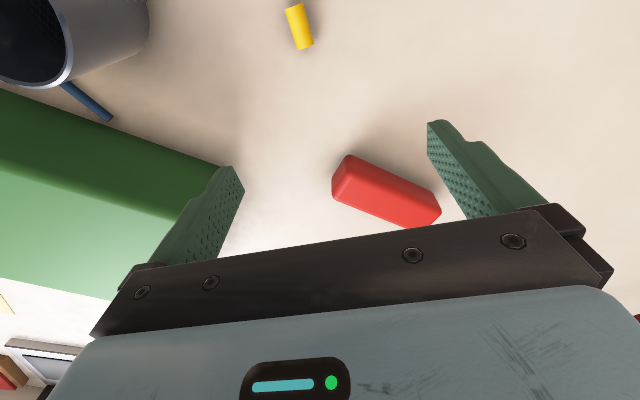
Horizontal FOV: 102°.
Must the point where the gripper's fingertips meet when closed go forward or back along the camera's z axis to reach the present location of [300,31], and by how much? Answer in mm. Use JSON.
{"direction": "forward", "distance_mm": 64}

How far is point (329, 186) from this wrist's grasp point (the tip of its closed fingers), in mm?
183

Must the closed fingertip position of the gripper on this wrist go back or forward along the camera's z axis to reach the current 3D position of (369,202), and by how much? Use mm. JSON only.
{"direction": "forward", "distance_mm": 140}

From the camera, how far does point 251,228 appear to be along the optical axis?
1.267 ft

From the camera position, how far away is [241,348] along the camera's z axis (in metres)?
0.05

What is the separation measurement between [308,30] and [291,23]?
0.048 ft

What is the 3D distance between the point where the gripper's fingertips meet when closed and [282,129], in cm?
15.3

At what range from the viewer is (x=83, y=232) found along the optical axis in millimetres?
253

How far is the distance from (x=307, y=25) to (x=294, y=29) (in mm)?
11

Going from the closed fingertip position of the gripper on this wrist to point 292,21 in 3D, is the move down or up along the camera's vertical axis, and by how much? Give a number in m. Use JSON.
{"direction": "up", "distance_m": 0.122}

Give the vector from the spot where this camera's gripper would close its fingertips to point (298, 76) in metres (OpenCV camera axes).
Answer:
(-0.025, -0.097, 0.101)

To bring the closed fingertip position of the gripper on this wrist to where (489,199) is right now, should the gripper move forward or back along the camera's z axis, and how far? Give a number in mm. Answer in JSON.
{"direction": "back", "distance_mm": 67}

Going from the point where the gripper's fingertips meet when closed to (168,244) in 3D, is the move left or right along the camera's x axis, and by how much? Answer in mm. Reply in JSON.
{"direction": "left", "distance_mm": 66}

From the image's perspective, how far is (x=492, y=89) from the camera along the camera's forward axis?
0.26m

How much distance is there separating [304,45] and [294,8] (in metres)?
0.03

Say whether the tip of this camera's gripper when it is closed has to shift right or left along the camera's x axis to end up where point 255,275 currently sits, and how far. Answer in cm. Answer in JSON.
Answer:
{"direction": "left", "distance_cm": 2.0}

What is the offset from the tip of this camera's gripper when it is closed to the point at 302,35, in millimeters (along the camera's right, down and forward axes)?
(-19, -114, 66)

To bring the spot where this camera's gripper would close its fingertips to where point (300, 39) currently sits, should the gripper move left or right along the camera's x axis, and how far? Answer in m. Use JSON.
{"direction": "left", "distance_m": 0.021}

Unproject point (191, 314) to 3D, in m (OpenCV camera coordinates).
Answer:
(-0.030, 0.027, 0.061)

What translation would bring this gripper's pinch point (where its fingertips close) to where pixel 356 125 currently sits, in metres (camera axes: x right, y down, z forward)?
(0.036, -0.058, 0.130)
